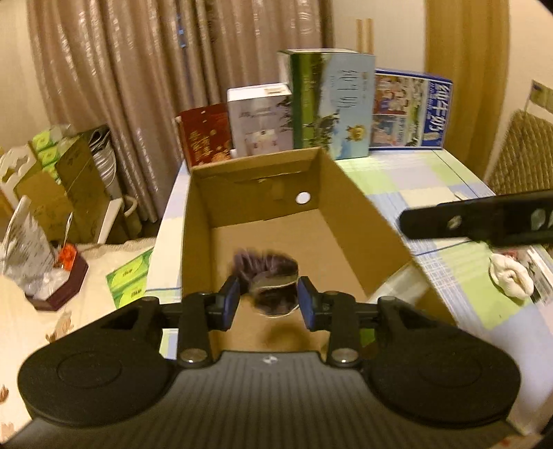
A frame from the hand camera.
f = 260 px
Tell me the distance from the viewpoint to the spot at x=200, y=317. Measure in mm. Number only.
82

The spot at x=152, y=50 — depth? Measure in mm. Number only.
1079

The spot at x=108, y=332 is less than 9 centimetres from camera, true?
yep

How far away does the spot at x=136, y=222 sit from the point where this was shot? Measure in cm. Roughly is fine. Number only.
147

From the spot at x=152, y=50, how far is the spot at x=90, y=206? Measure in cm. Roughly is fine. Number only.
89

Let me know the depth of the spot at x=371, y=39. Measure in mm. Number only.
811

